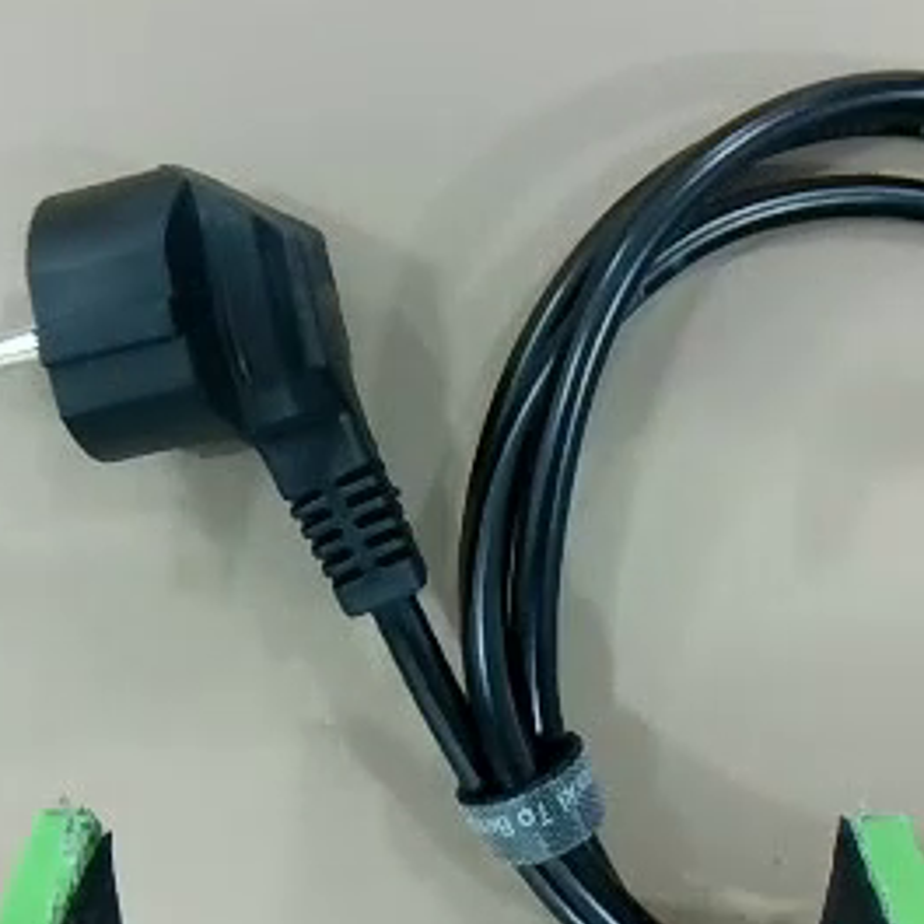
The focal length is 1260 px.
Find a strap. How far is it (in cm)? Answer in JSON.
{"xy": [530, 806], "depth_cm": 16.6}
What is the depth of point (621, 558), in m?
0.19
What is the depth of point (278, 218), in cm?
15.9
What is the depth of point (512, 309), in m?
0.18
